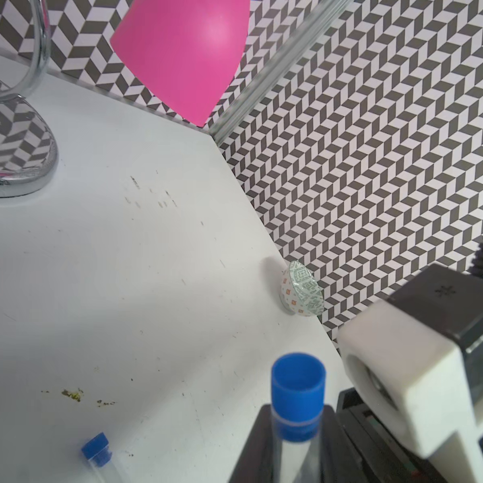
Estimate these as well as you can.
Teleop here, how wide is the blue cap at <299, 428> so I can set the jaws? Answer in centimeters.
1.3 centimeters
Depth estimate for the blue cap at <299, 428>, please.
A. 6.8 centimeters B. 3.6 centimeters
A. 6.8 centimeters
